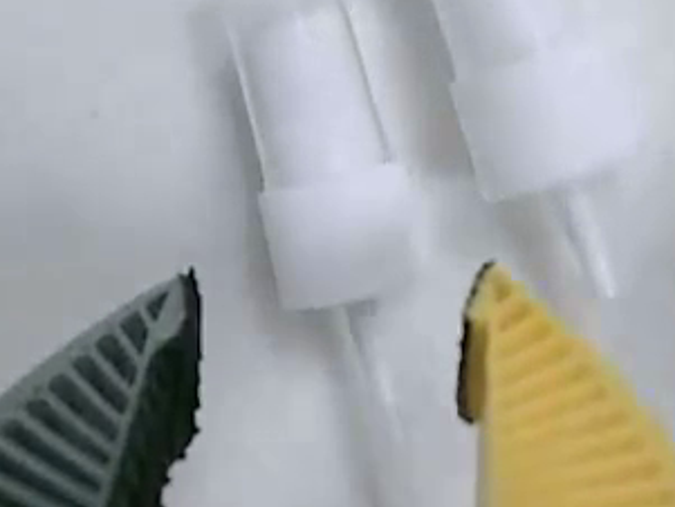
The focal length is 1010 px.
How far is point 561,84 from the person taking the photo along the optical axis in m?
0.13

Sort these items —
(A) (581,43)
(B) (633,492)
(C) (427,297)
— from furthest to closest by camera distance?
(C) (427,297) > (A) (581,43) > (B) (633,492)

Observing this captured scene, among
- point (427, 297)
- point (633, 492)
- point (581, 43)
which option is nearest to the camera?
point (633, 492)

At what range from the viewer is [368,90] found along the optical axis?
14.4 cm

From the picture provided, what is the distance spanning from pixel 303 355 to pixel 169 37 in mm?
55

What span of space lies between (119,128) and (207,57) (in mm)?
19

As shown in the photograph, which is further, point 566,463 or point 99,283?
point 99,283

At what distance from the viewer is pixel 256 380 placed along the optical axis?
16.6cm

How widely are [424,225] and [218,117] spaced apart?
0.04 m

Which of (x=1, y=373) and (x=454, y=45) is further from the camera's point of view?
(x=1, y=373)

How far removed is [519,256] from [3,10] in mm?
91

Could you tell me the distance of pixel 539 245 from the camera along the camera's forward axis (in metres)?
0.16

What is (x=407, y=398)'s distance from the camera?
0.16 meters

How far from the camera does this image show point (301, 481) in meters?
0.17

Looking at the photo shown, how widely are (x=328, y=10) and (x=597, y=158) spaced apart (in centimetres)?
4.4

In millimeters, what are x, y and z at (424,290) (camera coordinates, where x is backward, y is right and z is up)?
(-160, 14, -6)

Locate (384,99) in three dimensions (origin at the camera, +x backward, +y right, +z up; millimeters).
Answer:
(-153, 7, 23)

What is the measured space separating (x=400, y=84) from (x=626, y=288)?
4.6 cm

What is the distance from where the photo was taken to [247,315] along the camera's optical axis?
164 mm

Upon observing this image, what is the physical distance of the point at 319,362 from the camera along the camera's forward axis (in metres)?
0.16

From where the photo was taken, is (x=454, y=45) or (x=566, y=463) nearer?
(x=566, y=463)

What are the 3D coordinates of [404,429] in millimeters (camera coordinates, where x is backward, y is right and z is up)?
(-164, 11, -28)

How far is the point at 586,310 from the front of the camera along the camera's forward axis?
0.515 feet
